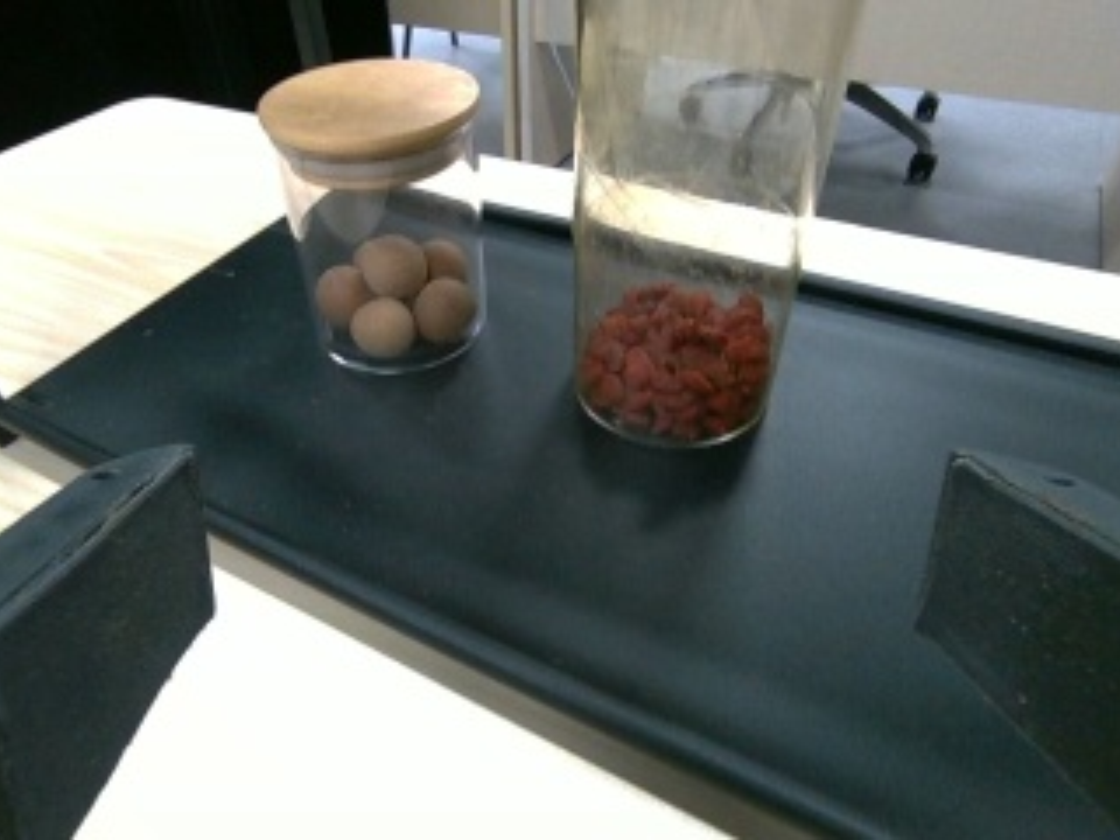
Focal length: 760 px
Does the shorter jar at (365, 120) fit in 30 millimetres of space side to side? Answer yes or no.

no

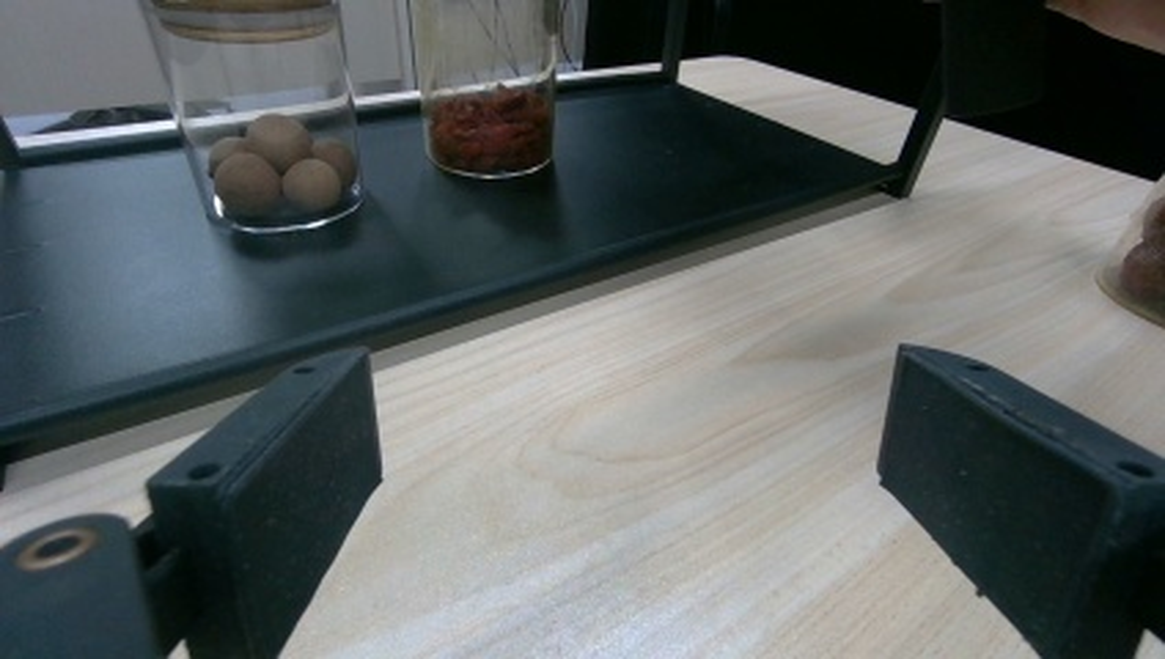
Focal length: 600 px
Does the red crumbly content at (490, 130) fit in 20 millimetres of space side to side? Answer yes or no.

no

